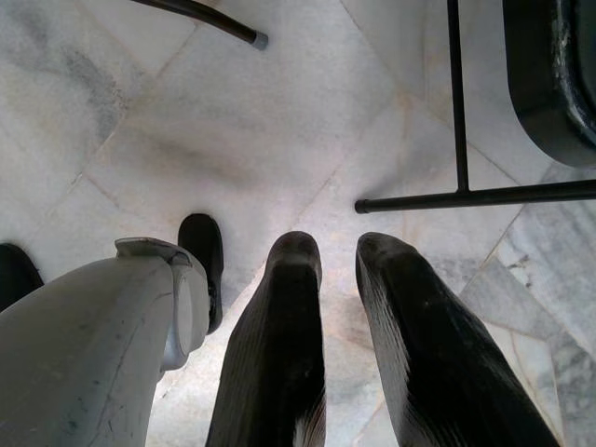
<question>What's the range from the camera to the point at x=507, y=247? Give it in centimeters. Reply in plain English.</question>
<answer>From where the picture was taken, the point at x=507, y=247 is about 68.6 cm away.</answer>
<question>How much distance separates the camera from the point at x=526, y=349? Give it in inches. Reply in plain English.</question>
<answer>Seen from the camera, the point at x=526, y=349 lies at a depth of 27.5 in.</answer>
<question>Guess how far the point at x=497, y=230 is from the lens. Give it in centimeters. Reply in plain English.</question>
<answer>The distance from the camera to the point at x=497, y=230 is 68.2 cm.</answer>
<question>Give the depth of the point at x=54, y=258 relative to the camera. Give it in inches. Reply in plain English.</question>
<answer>The point at x=54, y=258 has a depth from the camera of 23.4 in.</answer>
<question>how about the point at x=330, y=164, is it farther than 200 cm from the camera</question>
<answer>Nope</answer>
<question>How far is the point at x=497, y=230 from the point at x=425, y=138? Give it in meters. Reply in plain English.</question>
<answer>A string stretched from the point at x=497, y=230 to the point at x=425, y=138 would measure 0.218 m.</answer>
